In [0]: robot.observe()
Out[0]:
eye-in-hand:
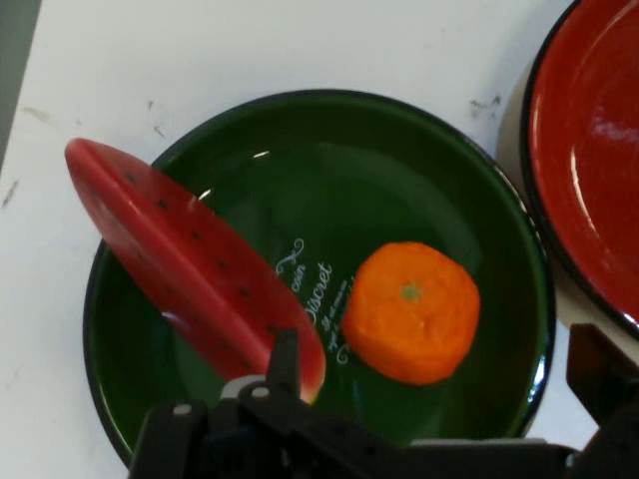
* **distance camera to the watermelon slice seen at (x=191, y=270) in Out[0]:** 24 centimeters
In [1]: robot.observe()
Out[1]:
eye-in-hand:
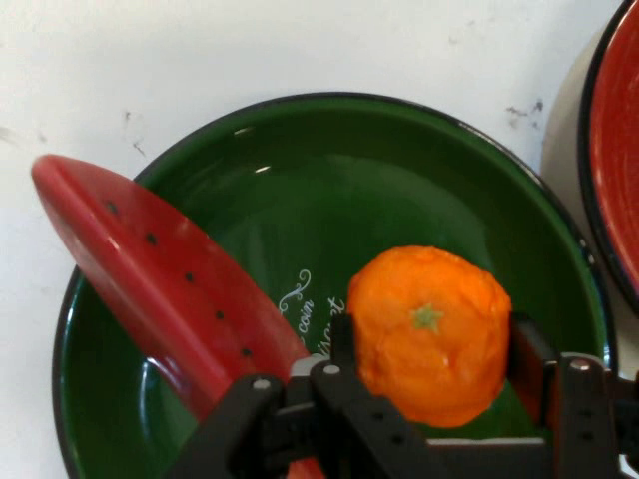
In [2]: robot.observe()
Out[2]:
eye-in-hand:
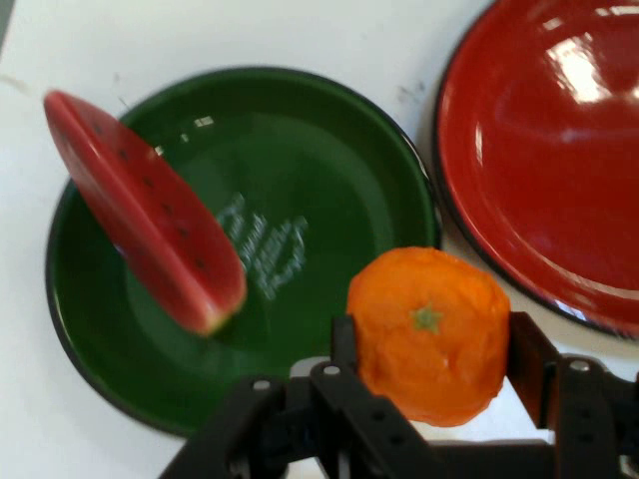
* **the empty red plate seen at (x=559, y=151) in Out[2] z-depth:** 35 centimeters
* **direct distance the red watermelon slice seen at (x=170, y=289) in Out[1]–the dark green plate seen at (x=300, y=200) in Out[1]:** 11 centimeters
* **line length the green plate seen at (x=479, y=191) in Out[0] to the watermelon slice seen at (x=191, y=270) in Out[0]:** 14 centimeters
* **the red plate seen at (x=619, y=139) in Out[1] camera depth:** 26 centimeters
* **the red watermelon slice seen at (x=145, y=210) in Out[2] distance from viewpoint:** 29 centimeters
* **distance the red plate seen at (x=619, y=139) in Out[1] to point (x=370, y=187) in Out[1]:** 11 centimeters
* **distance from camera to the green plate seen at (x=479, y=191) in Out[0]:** 29 centimeters
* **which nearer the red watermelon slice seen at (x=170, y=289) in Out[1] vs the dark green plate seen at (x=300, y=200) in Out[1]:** The red watermelon slice
